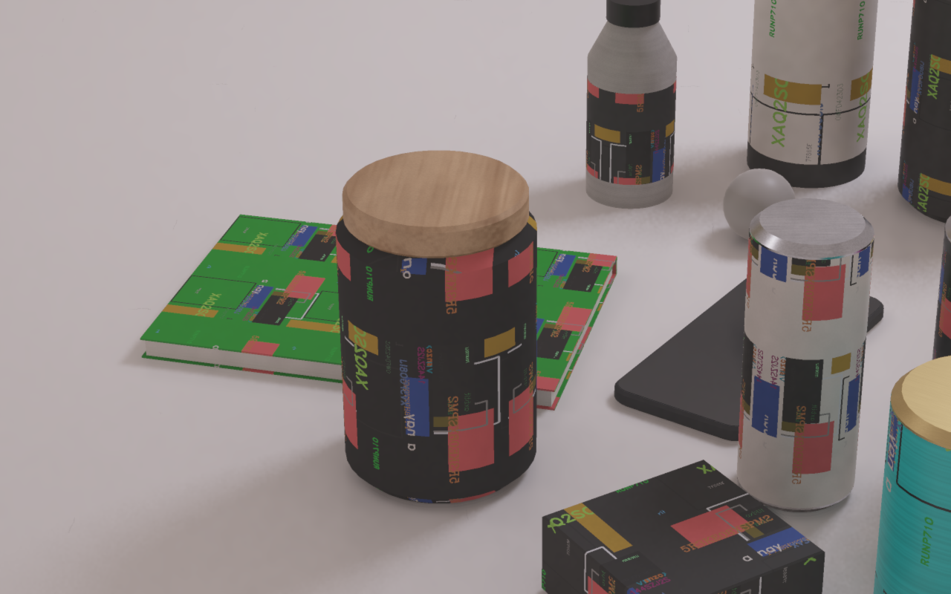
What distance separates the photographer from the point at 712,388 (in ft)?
3.606

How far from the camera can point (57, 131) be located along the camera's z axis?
139.7cm

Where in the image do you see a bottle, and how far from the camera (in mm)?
(631, 108), 1263 mm

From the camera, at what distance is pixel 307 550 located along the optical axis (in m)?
0.997

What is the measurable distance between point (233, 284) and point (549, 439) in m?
0.212

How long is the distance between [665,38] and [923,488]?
1.462 ft

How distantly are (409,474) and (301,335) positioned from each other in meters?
0.152

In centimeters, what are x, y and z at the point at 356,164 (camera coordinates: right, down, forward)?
(-7.0, -7.8, 134.9)

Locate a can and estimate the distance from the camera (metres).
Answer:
(804, 353), 0.976 metres

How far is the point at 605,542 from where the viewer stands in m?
0.933

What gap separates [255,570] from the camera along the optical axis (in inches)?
38.73

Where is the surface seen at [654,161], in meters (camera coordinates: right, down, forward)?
(0.100, -0.076, 1.282)

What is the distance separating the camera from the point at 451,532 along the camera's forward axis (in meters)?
1.008

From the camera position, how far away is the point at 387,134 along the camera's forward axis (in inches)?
54.58

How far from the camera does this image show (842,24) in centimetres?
126.8

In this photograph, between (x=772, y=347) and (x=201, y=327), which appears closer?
(x=772, y=347)

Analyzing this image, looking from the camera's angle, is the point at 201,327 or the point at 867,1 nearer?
the point at 201,327

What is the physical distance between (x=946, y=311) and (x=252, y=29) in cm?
67.1
